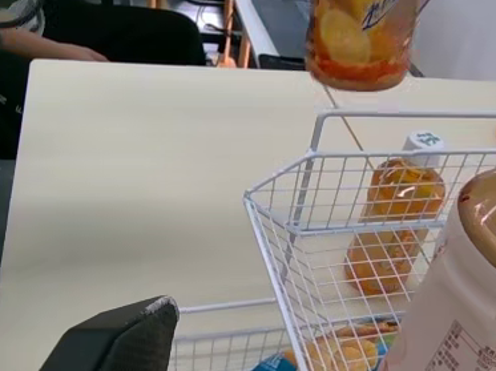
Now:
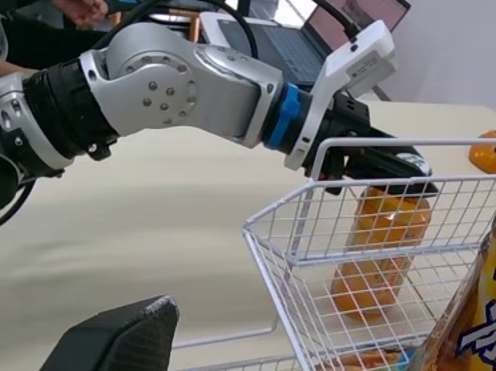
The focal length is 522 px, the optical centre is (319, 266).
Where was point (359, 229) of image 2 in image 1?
[368, 202]
